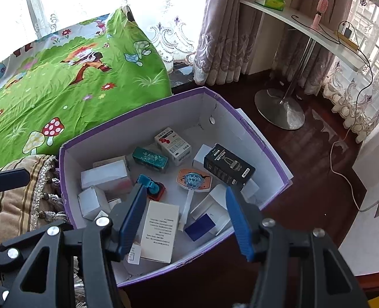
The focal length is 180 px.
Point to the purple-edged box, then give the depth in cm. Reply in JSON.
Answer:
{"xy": [266, 145], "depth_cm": 27.2}

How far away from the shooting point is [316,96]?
1244mm

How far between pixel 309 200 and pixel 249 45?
1067mm

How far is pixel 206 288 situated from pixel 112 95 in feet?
2.707

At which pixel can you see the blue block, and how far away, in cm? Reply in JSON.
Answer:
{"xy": [200, 226], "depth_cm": 29.2}

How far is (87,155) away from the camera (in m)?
0.302

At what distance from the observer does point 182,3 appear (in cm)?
69.8

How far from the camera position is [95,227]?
0.071m

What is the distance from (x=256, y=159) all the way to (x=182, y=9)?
947 millimetres

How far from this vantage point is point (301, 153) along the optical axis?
104.0 cm

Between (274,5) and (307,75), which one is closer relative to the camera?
(274,5)

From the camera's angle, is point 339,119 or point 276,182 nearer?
point 276,182

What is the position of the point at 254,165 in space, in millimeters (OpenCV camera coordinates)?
(117, 22, 313)

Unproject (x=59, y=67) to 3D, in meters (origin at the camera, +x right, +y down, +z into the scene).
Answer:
(-0.405, -0.260, 0.400)

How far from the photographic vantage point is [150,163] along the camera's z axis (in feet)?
1.118

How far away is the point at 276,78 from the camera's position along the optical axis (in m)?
1.426

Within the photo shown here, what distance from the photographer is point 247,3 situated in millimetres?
627

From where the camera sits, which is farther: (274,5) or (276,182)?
(274,5)

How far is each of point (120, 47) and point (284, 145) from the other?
1071 mm
